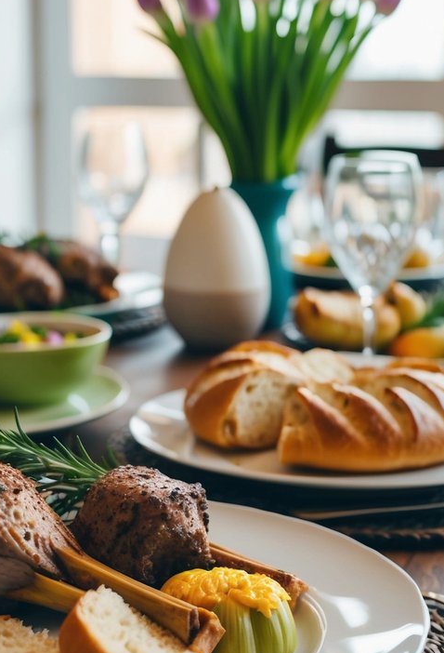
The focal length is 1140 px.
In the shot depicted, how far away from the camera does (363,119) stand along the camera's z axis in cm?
350

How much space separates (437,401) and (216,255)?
21.9 inches

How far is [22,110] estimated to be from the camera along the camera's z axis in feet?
12.9

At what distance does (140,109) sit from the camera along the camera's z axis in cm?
384

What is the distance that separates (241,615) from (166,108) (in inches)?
130

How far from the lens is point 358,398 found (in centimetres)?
95

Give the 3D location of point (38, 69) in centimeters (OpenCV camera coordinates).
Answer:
(-64, -90, 398)

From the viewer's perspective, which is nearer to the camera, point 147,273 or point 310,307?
point 310,307

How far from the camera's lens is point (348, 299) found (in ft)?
4.98

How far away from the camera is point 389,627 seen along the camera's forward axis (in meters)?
0.64

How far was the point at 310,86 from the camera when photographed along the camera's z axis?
158cm

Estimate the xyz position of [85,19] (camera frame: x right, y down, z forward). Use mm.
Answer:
(-469, -1054, 3918)

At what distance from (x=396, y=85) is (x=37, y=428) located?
2583 millimetres

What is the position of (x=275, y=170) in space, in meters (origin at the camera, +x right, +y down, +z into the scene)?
(0.08, -0.22, 1.64)

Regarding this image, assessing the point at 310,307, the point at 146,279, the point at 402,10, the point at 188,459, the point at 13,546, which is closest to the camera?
the point at 13,546

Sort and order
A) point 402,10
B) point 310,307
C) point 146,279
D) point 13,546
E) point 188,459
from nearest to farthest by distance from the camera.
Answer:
1. point 13,546
2. point 188,459
3. point 310,307
4. point 146,279
5. point 402,10

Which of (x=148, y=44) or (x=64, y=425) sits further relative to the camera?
(x=148, y=44)

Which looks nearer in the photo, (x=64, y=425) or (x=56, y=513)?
(x=56, y=513)

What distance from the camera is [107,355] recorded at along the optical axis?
4.87 ft

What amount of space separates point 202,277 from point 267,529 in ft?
2.31

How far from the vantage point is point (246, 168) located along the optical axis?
64.6 inches

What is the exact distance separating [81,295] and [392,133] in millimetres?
2048

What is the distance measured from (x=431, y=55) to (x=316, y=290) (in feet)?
6.75
